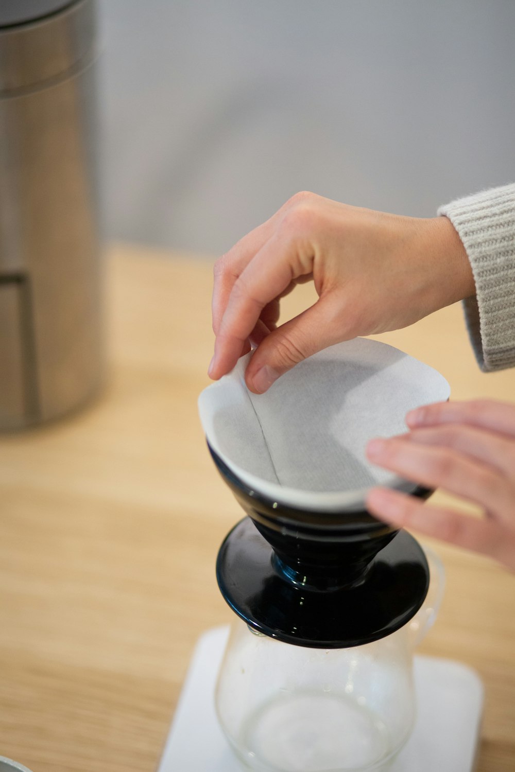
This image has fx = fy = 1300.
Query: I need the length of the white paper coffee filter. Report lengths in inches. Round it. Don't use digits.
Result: Four inches
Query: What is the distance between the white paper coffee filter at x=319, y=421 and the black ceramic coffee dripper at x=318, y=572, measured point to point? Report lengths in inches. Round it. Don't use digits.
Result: Three inches
